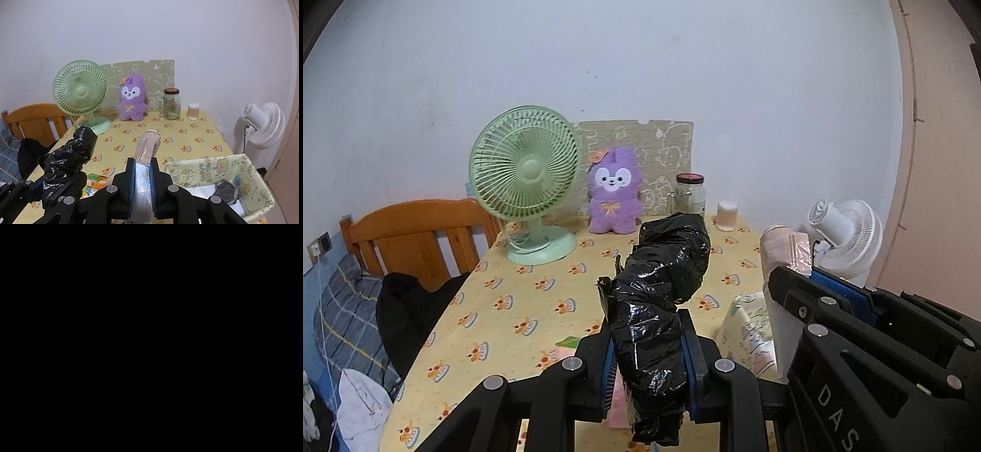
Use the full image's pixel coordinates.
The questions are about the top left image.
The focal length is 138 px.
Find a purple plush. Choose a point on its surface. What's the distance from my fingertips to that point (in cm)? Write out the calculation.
Where the fingertips would meet: pixel (142, 165), depth ~ 12.9 cm
Purple plush: pixel (132, 100), depth ~ 63.8 cm
Ahead = object depth - fingertip depth = 63.8 - 12.9 = 50.9 cm
Right of the fingertips ~ -4.1 cm
Down from the fingertips ~ -16.5 cm
Distance = sqrt(ahead**2 + right**2 + down**2) = sqrt(50.9**2 + (-4.1)**2 + (-16.5)**2) = 53.7 cm
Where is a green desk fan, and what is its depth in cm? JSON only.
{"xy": [81, 92], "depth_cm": 44.6}
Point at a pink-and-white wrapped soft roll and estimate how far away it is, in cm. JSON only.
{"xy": [146, 152], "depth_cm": 11.7}
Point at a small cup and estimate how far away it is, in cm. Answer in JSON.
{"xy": [194, 111], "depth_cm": 61.9}
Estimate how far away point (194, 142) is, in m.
0.48
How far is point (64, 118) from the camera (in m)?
0.81
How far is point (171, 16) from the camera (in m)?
0.51
